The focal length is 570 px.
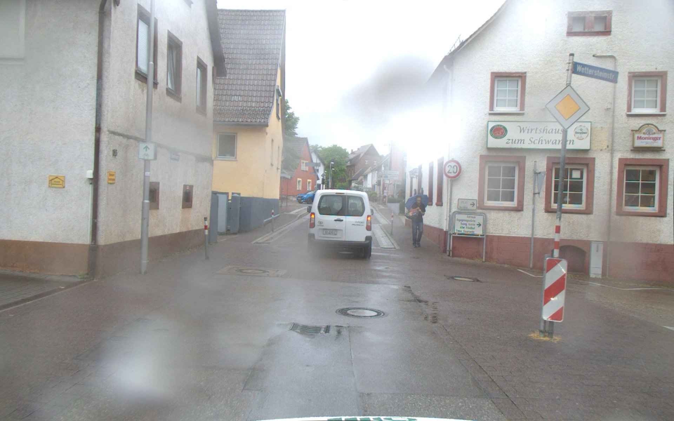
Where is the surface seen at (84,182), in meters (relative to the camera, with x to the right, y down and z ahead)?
(-4.54, -0.42, 9.98)

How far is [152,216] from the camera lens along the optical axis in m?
12.2

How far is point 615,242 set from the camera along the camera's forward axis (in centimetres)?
1692

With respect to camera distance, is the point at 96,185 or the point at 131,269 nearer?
the point at 96,185

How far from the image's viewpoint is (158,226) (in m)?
12.6

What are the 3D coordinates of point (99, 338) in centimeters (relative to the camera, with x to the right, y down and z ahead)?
(-262, 135, 612)

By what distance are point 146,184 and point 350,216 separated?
590 centimetres

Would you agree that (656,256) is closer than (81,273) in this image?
No

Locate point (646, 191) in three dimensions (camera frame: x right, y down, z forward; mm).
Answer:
(9105, -435, 16963)

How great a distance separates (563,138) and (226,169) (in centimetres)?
1486

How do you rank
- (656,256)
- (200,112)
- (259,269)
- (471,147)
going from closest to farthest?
1. (471,147)
2. (259,269)
3. (200,112)
4. (656,256)

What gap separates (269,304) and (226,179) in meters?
18.1

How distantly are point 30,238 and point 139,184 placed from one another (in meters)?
2.20

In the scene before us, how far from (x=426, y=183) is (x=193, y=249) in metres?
13.1

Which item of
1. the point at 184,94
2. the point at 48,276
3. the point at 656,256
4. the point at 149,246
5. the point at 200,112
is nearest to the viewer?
the point at 48,276

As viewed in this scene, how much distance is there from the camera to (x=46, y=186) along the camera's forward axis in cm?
1003

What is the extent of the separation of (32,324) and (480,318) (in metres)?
5.49

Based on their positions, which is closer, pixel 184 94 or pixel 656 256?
pixel 184 94

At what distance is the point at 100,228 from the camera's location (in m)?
9.95

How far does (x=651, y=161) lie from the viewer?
1670 cm

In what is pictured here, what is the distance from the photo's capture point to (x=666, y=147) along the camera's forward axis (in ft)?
54.2

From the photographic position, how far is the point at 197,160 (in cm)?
1514

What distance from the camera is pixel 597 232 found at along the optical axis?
17017 mm
